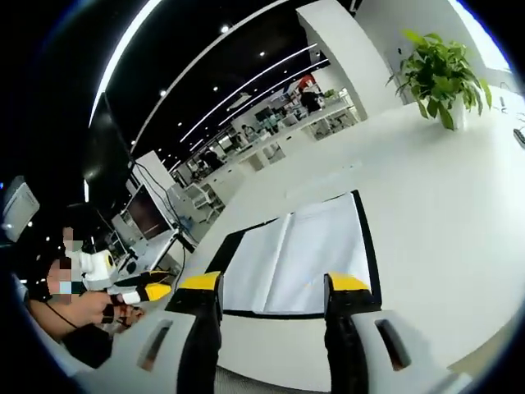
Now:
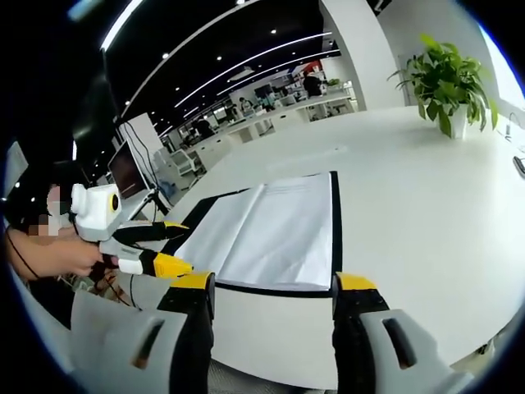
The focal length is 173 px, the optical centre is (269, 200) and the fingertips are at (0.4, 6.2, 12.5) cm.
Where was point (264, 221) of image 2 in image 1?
[299, 249]
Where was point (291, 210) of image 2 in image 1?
[323, 234]
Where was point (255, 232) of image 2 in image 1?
[293, 261]
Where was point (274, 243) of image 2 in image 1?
[314, 269]
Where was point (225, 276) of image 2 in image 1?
[272, 307]
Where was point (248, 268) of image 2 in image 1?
[294, 296]
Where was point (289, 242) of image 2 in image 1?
[329, 266]
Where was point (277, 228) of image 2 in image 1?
[314, 255]
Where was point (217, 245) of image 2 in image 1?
[258, 278]
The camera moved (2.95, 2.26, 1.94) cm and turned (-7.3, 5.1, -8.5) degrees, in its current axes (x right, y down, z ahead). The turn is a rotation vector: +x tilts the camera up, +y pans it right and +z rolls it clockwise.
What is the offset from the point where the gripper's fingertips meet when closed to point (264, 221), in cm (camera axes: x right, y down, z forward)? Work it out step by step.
Match in image 1: (299, 249)
Lens distortion: too large to triangulate
Estimated depth ≈ 35.0 cm
Right of the camera = (x - centre x) * depth / focal length = (264 - 269) * 35.0 / 173 = -1.0 cm
Down from the camera = (y - centre y) * depth / focal length = (221 - 200) * 35.0 / 173 = 4.2 cm
Offset = (right, down, depth) - fingertips = (-1.0, 4.2, 35.0) - (0.4, 6.2, 12.5) = (-1.4, -2.0, 22.5) cm
Between the fingers? no
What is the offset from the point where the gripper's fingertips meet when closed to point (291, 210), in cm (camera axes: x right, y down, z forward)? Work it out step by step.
Match in image 1: (323, 234)
Lens distortion: too large to triangulate
Estimated depth ≈ 34.6 cm
Right of the camera = (x - centre x) * depth / focal length = (291 - 269) * 34.6 / 173 = 4.4 cm
Down from the camera = (y - centre y) * depth / focal length = (210 - 200) * 34.6 / 173 = 2.0 cm
Offset = (right, down, depth) - fingertips = (4.4, 2.0, 34.6) - (0.4, 6.2, 12.5) = (4.0, -4.2, 22.1) cm
Between the fingers? no
